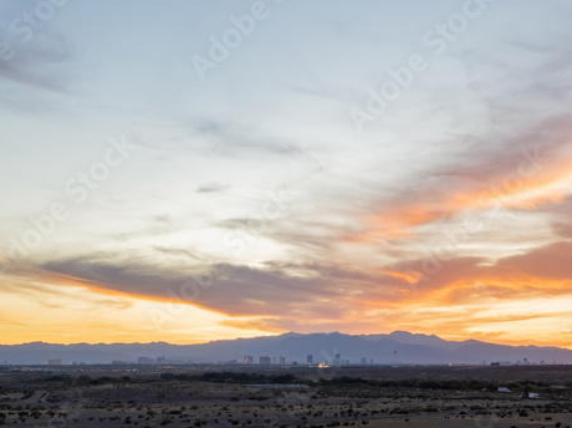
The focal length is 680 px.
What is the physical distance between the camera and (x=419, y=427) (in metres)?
50.3

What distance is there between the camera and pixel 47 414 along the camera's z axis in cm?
6576

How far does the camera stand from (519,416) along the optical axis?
59.7 m

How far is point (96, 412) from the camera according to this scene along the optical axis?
7139cm

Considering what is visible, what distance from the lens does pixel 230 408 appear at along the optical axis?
74.5m
